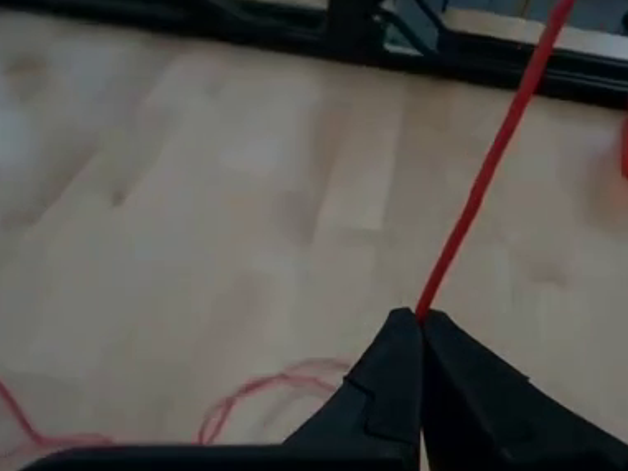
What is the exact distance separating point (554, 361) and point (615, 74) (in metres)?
0.35

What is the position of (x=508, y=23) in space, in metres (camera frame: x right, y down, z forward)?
(0.221, -0.241, 0.587)

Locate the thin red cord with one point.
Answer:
(496, 158)

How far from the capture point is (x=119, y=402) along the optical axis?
0.27 metres

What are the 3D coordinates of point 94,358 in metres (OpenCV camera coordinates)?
(-0.112, 0.063, 0.284)

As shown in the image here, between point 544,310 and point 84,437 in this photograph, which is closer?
point 84,437

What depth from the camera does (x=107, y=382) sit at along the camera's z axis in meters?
0.28

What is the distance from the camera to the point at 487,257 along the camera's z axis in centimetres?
34.4

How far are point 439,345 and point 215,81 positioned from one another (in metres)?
0.44

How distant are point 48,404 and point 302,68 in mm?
357

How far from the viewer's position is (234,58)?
511mm

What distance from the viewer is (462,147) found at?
430 mm

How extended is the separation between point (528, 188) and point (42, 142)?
36.4 cm

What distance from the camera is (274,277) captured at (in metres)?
0.33

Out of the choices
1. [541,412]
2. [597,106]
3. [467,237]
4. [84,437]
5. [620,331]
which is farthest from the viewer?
[597,106]

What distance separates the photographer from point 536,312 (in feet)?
1.03

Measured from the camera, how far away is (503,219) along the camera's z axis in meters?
0.37

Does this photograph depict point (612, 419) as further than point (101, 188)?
No
